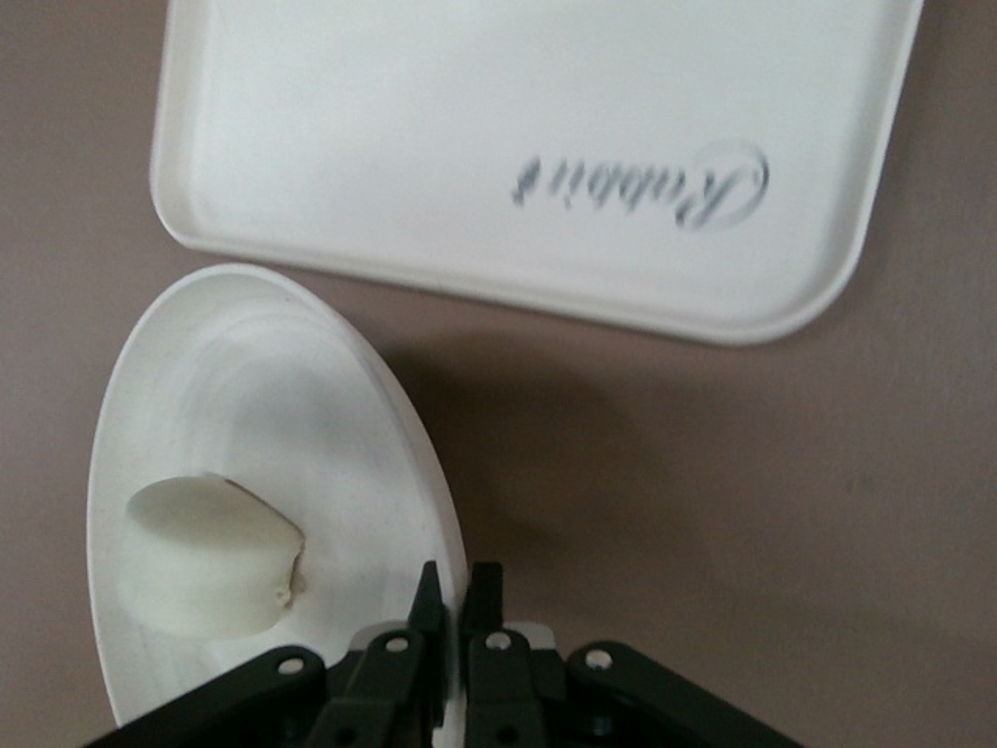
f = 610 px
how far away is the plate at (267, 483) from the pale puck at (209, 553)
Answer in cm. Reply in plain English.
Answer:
From the pale puck at (209, 553) to the plate at (267, 483) it is 2.9 centimetres.
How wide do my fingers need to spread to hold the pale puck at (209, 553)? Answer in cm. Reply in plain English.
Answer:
Measured across, the pale puck at (209, 553) comes to 5.4 centimetres.
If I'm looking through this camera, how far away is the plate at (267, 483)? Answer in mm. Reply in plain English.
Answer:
The estimated depth of the plate at (267, 483) from the camera is 211 millimetres.
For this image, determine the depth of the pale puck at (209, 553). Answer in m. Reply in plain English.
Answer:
The depth of the pale puck at (209, 553) is 0.192 metres.
